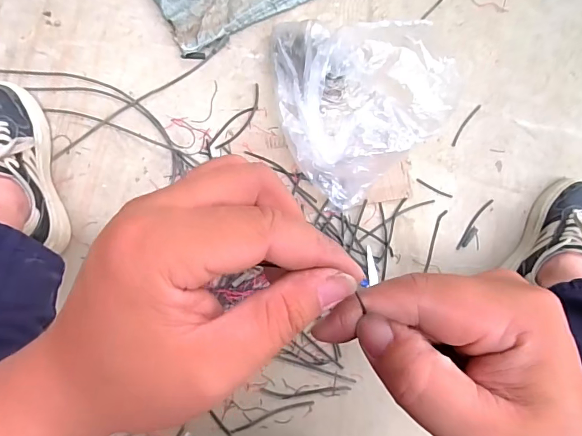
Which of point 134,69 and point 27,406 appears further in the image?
point 134,69

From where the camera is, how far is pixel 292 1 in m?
0.713

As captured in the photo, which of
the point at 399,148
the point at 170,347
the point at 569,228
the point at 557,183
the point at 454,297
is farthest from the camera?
the point at 557,183

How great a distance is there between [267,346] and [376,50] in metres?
0.613

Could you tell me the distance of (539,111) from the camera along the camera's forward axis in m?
0.770

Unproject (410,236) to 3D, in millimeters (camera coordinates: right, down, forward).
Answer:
(205, 31, 700)

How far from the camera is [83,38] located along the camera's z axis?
2.203 feet

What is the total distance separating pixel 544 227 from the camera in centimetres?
68.9

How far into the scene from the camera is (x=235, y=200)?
0.492 ft

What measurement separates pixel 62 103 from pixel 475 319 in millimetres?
708

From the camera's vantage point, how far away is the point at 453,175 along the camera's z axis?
2.396ft

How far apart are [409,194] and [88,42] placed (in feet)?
1.956

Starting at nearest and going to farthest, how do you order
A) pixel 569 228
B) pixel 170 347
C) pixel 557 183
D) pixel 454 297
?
pixel 170 347
pixel 454 297
pixel 569 228
pixel 557 183

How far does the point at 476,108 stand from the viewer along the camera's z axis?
2.452 ft

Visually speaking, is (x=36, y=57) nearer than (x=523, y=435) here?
No

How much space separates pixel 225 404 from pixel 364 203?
0.395m

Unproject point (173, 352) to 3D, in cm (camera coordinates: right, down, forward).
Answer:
(-3.7, 4.2, 12.7)

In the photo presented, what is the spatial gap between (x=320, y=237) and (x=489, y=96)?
0.741 metres

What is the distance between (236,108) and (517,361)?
621mm

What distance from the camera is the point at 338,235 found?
674 millimetres

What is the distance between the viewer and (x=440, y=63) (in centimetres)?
63.5

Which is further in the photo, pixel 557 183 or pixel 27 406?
pixel 557 183

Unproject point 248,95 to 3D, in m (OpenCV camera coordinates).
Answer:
(-0.072, -0.208, 0.693)
